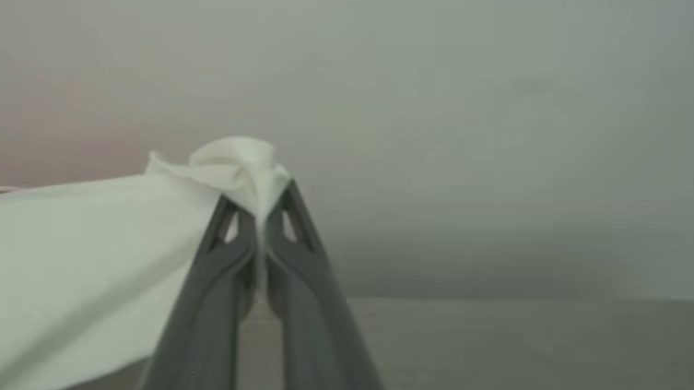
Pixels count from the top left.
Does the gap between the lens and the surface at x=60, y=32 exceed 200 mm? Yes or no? yes
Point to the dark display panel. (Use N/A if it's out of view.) N/A
